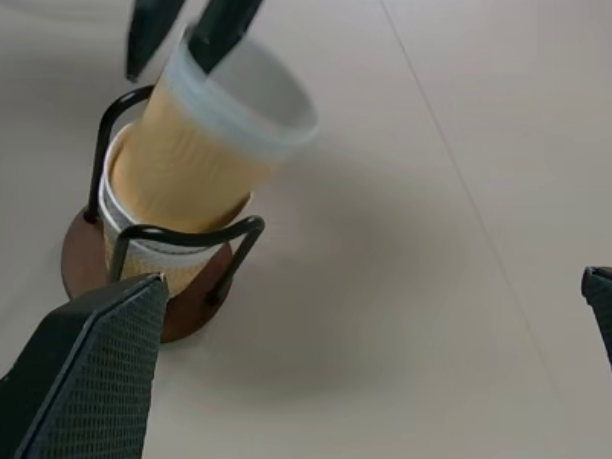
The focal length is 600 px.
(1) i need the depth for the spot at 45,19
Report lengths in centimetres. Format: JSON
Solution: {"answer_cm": 41.5}
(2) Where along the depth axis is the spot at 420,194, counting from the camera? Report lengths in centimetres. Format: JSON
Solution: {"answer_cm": 48.8}
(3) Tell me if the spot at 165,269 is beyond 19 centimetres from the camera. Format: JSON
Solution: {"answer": true}
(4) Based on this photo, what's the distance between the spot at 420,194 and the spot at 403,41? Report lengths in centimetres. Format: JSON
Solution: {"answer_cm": 15.9}
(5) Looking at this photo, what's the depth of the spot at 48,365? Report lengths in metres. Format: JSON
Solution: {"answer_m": 0.070}
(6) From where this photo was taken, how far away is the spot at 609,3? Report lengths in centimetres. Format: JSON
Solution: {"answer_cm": 74.6}
